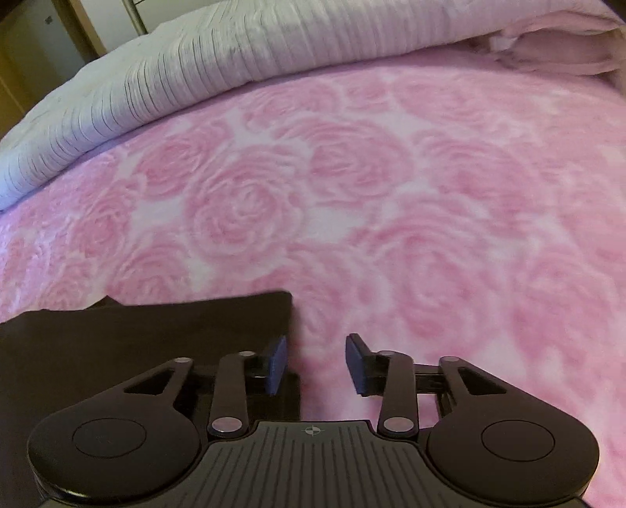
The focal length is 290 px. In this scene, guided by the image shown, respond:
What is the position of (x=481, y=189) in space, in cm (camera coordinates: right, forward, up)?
(16.2, 21.7, 7.2)

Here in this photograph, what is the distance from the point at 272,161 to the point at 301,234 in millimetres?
98

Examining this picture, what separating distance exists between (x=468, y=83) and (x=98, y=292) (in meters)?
0.53

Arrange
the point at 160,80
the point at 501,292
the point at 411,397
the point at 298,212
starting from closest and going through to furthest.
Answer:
1. the point at 411,397
2. the point at 501,292
3. the point at 298,212
4. the point at 160,80

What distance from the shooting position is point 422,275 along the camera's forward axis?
19.5cm

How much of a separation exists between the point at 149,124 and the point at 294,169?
1.002 feet

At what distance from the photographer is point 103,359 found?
18.3 cm

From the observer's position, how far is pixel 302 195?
9.83 inches

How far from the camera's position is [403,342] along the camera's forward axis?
0.579 ft

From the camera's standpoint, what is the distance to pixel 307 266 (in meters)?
0.22

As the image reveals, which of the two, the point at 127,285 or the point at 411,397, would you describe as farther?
the point at 127,285

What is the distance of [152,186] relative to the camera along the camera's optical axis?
1.005 ft

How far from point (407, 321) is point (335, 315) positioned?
49mm

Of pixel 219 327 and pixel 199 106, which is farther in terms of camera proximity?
pixel 199 106

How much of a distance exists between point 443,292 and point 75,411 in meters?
0.21

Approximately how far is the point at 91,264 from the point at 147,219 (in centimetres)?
8.8

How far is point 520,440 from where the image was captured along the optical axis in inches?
1.62

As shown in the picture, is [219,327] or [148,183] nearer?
[219,327]

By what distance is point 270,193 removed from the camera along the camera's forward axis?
259 mm

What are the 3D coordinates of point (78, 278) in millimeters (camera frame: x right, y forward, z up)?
(-256, 267, -10)

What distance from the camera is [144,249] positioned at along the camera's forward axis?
0.26 meters

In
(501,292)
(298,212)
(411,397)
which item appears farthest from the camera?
(298,212)

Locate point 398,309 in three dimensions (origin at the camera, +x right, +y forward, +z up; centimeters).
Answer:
(6.7, 18.8, -2.6)
